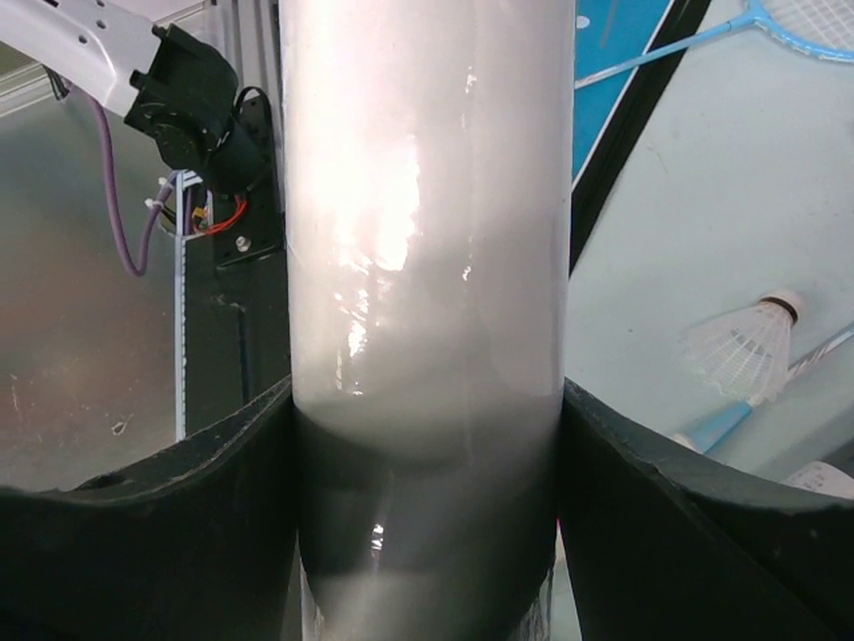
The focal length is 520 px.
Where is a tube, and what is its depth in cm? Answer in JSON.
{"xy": [429, 107], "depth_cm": 8.9}
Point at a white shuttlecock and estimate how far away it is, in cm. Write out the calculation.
Location: (737, 350)
Endpoints: (735, 312), (773, 397)
Apparent size = √((773 − 735)² + (397 − 312)²) = 93 px
Physical size ≈ 6.4 cm
Depth = focal length × physical size / apparent size = 520 × 6.4 / 93 = 35.8 cm
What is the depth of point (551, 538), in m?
0.118
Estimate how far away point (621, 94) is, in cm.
44.6
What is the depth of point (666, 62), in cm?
45.3
